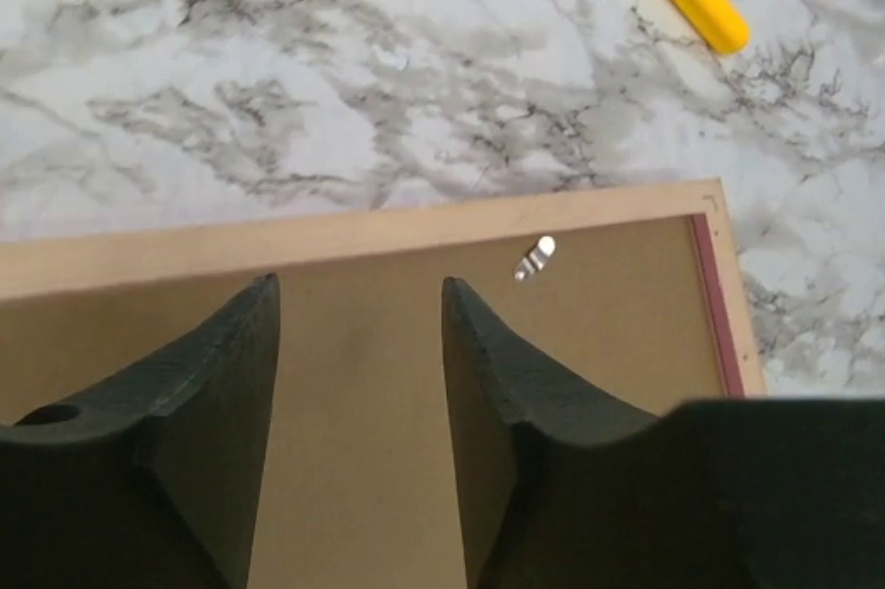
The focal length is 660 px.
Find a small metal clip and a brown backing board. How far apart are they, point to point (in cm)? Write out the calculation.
Small metal clip: pixel (536, 259), depth ≈ 26.1 cm
Brown backing board: pixel (356, 519), depth ≈ 21.3 cm
Difference in the image plane ≈ 10.6 cm
Depth difference = 26.1 - 21.3 = 4.8 cm
Straight-line distance = sqrt(difference in the image plane^2 + depth difference^2) = sqrt(10.6^2 + 4.8^2) = 11.6 cm
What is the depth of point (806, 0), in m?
0.401
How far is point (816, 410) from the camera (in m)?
0.034
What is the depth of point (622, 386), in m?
0.270
